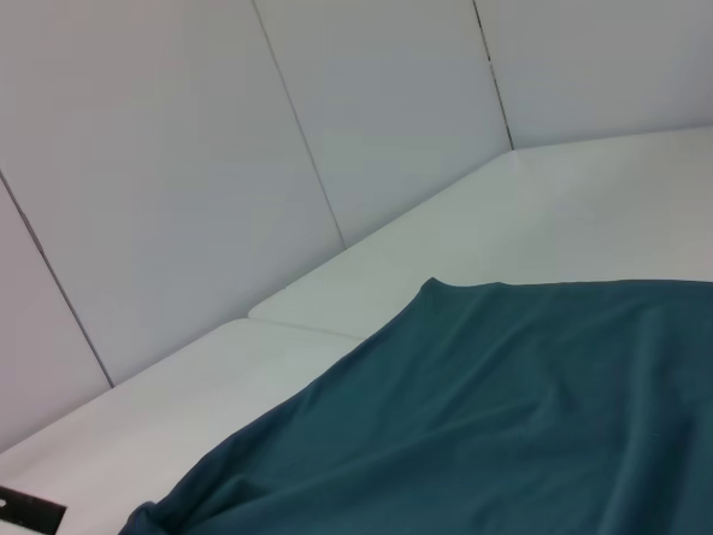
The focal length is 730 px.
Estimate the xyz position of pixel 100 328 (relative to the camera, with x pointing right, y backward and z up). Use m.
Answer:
(-0.305, -0.882, -0.073)

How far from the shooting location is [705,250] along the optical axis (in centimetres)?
65.9

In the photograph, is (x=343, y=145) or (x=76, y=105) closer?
(x=76, y=105)

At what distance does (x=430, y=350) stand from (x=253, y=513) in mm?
228

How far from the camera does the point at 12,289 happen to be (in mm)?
820

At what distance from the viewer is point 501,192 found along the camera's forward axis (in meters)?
1.064

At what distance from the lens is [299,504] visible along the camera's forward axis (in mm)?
503

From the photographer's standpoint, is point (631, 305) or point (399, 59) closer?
point (631, 305)

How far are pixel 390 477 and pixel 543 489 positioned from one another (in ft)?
0.353

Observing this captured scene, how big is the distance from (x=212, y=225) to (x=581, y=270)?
48.0 centimetres

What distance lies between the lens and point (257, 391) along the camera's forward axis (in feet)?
2.366

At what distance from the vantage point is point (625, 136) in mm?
1115

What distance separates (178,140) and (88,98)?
115mm

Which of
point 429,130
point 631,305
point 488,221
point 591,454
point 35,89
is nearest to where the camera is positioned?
point 591,454

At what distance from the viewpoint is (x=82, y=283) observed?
0.865m

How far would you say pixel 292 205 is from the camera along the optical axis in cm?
103.1

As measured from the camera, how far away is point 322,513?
48.8 cm

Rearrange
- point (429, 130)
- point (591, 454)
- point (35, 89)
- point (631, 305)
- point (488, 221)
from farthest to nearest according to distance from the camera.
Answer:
1. point (429, 130)
2. point (488, 221)
3. point (35, 89)
4. point (631, 305)
5. point (591, 454)

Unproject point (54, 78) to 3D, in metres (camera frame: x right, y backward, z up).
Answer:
(-0.335, -0.827, 0.209)

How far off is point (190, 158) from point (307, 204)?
18.7 centimetres

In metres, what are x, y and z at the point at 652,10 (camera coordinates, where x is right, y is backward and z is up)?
(0.401, -0.997, 0.349)

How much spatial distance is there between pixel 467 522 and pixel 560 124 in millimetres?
897

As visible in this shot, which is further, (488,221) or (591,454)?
(488,221)
